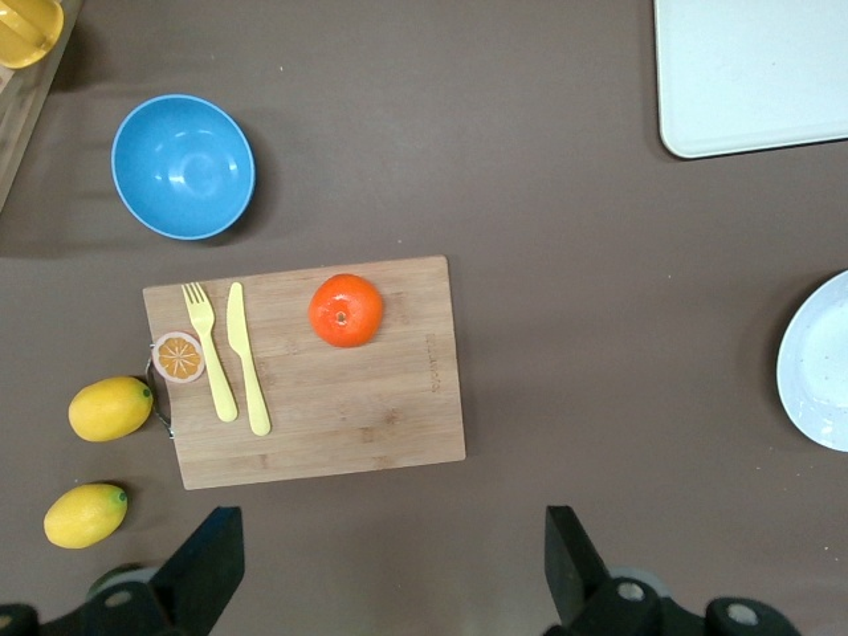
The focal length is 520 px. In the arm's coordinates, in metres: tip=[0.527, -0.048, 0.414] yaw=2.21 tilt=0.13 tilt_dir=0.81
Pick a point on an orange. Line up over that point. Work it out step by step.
Orange: at (346, 310)
Where the gripper would land: (409, 301)
Error right in the picture ≈ -0.061 m
Error up in the picture ≈ 0.003 m
Picture right, in the arm's axes = (cos(yaw), sin(yaw)) = (cos(2.21), sin(2.21)) = (-0.597, 0.803)
Picture up, in the arm's axes = (-sin(yaw), cos(yaw)) = (-0.803, -0.597)
Move = error right · picture right + error up · picture up = -0.061 · (-0.597, 0.803) + 0.003 · (-0.803, -0.597) = (0.034, -0.051) m
Target = tip + move = (0.527, -0.048) + (0.034, -0.051) = (0.561, -0.099) m
Distance to move = √(0.034² + (-0.051)²) = 0.061 m
Lined up before the move (within 0.02 m)? 0.061 ≥ 0.02, so no
